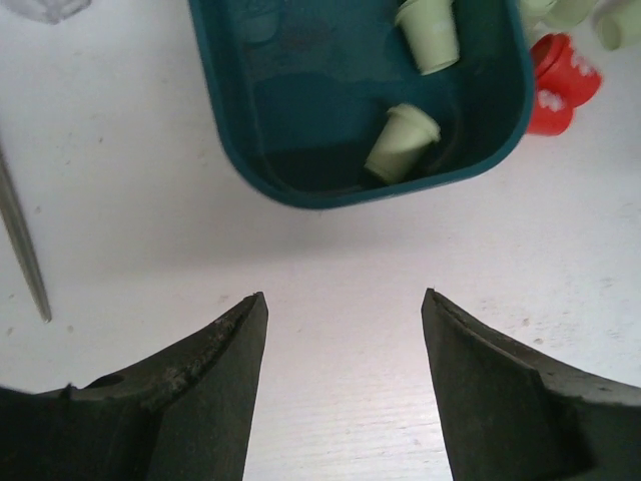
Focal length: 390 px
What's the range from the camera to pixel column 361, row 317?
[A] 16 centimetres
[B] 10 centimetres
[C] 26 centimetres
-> C
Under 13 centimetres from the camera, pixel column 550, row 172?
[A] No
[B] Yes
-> A
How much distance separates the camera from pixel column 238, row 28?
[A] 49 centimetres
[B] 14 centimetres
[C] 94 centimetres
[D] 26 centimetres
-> D
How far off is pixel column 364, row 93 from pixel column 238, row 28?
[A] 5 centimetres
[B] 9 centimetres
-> B
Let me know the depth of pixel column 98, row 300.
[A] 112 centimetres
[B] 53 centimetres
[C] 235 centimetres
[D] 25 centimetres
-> D
